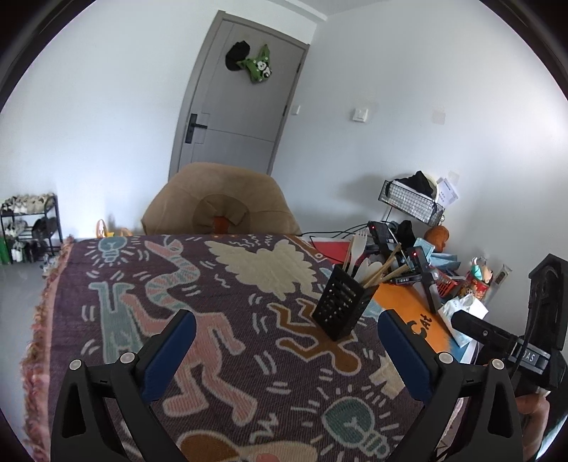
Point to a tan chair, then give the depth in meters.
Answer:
[220, 204], 0.758 meters

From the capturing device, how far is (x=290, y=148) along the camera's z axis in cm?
161.6

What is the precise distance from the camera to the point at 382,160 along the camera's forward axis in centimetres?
96.2

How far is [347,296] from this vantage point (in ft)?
1.125

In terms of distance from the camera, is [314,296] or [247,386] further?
[314,296]

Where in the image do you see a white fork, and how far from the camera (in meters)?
(359, 245), 0.371 meters

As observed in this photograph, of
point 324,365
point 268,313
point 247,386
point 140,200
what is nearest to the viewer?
point 247,386

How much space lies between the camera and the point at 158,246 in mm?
459

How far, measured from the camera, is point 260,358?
292 millimetres

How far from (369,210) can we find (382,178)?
18.2 centimetres

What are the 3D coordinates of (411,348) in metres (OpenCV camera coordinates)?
(0.052, 0.042, 0.073)

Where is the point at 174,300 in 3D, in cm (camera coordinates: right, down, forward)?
(-19.3, 9.1, 33.7)

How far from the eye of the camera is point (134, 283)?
33.3 cm

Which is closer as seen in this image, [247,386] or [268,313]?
[247,386]

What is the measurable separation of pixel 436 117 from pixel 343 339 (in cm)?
99.5

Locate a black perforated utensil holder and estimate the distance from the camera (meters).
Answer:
[343, 304], 0.346 meters

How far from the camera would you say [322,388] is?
0.266m

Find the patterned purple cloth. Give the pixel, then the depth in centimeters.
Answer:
[220,284], 41.6 centimeters

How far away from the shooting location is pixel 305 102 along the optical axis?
4.723 feet

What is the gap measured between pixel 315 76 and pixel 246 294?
1.712m

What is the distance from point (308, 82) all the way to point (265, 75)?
356 millimetres

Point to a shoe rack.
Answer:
(30, 227)
